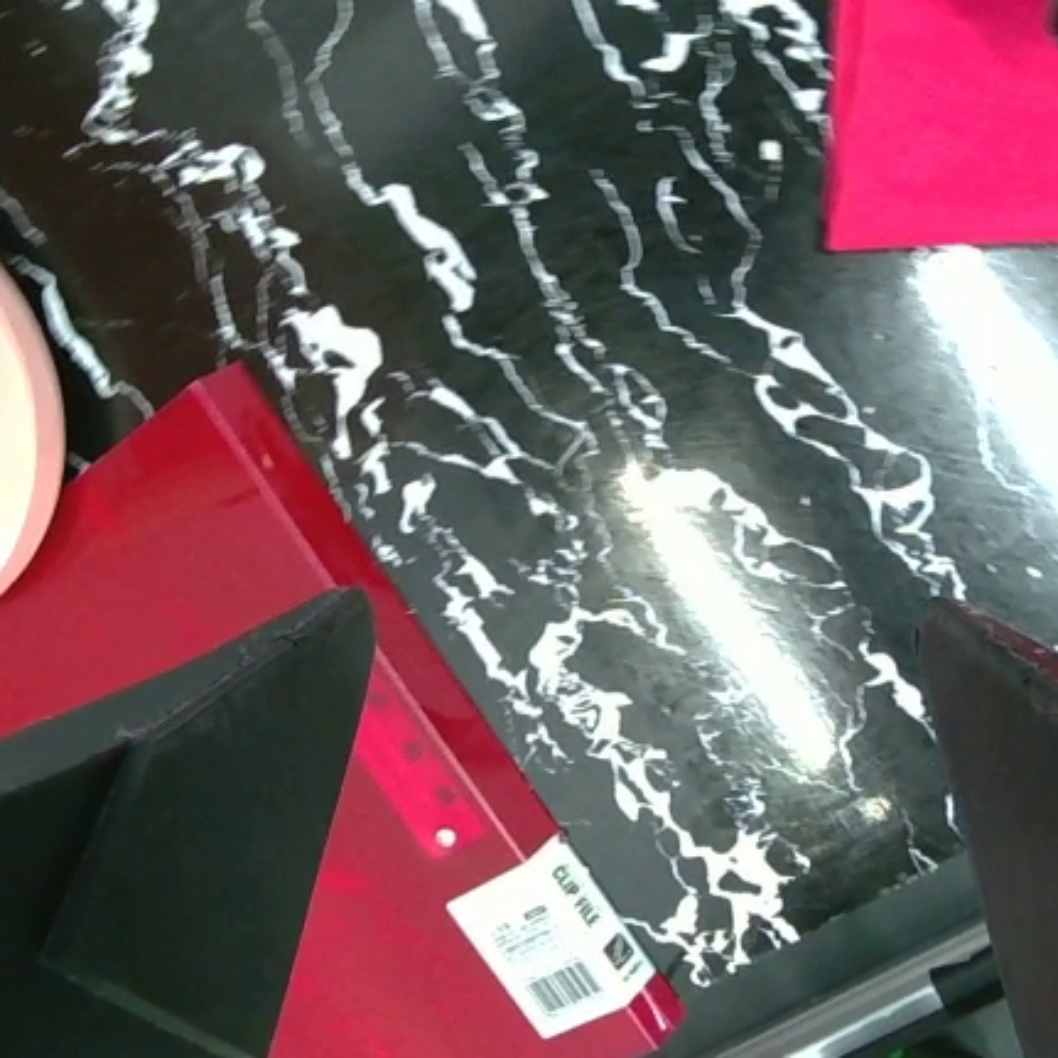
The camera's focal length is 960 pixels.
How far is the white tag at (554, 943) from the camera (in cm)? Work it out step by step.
Real size: about 7.0 cm
Edge pixels: (505, 872), (603, 1014)
Size in the image = sqrt((603 - 505)^2 + (1014 - 872)^2) = 173 px
Depth = focal length * real size / size in the image = 960 * 7.0 / 173 = 38.8 cm
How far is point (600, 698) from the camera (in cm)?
37.1
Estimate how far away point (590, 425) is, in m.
0.354
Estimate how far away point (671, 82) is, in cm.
33.1
